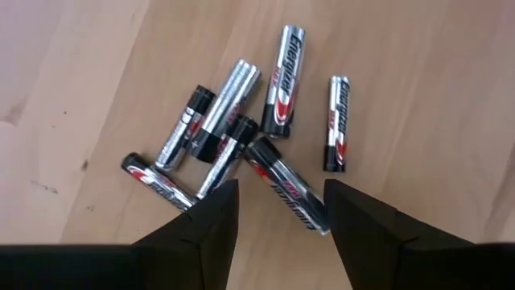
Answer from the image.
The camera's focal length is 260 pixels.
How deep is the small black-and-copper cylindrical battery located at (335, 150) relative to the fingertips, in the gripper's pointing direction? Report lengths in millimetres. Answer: Around 12 millimetres
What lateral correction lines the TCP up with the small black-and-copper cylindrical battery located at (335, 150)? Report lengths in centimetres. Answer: 2.3 centimetres to the right
